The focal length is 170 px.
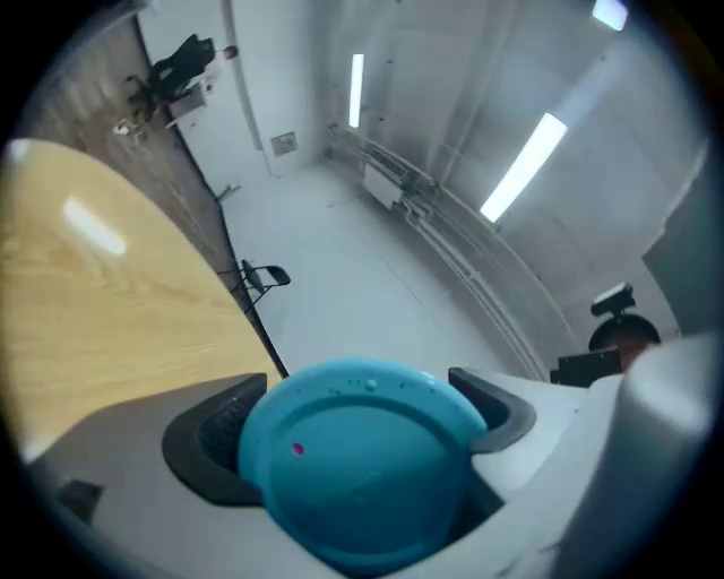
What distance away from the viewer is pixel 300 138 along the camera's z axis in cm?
394.8

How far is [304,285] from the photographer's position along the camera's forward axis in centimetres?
316.0

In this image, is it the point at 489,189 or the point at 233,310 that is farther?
the point at 489,189

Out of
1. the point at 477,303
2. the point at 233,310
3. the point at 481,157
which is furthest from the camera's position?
the point at 477,303

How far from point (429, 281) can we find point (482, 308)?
4.314ft

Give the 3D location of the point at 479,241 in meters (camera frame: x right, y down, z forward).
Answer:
(2.422, -0.974, 3.044)

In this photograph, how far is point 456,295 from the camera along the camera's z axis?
3.255 m

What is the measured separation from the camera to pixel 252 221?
3742 mm

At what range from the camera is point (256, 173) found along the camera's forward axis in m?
4.109

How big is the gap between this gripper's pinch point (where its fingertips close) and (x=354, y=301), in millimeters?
2998

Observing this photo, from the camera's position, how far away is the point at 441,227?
3398 millimetres

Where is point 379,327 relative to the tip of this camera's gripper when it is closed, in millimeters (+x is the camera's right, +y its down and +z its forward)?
(311, 628, 2829)

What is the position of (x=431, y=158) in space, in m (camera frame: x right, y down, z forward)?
(1.410, -2.614, 2.802)

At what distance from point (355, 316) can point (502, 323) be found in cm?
278.8

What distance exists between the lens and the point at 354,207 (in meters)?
4.045

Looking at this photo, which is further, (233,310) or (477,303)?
(477,303)

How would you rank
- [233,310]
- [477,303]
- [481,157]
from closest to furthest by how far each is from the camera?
[233,310] → [481,157] → [477,303]

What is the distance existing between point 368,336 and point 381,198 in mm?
3249

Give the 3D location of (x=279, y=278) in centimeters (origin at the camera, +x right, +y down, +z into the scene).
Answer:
(-120.8, -14.7, 239.3)

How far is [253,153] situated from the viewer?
3565 millimetres

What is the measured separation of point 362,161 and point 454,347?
16.361 ft

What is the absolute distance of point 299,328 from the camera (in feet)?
9.323

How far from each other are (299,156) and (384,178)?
316.5 centimetres

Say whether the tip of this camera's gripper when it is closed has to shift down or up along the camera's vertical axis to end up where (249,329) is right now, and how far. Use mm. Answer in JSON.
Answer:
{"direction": "down", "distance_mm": 51}

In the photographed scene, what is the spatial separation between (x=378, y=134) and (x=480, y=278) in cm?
417.4

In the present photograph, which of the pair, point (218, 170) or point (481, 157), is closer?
point (481, 157)

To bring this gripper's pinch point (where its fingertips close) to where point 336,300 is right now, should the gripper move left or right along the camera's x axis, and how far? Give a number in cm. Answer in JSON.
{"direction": "left", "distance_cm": 46.1}
